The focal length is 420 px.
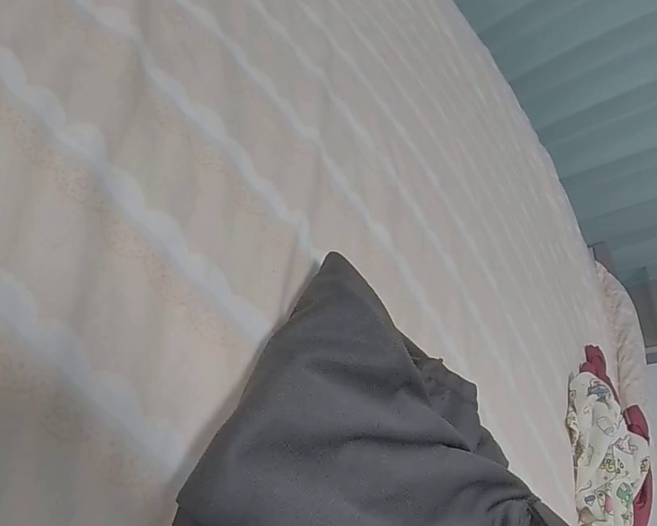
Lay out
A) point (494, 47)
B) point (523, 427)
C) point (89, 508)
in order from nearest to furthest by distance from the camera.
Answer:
point (89, 508) < point (523, 427) < point (494, 47)

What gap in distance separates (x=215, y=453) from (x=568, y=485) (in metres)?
0.682

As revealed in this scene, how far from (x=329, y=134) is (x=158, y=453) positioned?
26.5 centimetres

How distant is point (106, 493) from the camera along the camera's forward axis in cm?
12.3

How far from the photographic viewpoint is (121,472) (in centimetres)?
13.1

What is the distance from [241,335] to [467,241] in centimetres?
34.2

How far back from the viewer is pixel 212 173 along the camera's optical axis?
0.228 m

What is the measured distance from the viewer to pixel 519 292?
1.923 ft

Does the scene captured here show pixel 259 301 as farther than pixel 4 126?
Yes

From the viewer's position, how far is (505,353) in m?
0.479

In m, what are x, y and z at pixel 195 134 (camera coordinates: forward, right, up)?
(0.230, -0.070, 0.074)

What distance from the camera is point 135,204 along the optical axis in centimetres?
18.4

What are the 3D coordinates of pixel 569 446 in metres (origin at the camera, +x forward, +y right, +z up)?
(0.637, 0.419, -0.272)

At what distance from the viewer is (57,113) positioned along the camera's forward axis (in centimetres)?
17.0

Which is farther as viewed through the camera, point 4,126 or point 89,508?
point 4,126

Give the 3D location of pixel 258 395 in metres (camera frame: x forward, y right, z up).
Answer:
(0.173, -0.029, -0.056)

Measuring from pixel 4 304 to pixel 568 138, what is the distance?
1804 mm

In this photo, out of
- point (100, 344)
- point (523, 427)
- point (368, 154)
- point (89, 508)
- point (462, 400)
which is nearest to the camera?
point (89, 508)

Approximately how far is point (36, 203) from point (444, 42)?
804 mm

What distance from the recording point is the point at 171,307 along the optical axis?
177 millimetres

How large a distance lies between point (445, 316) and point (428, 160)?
0.583ft

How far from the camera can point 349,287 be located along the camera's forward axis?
0.238 m

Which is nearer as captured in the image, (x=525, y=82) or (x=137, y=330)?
(x=137, y=330)
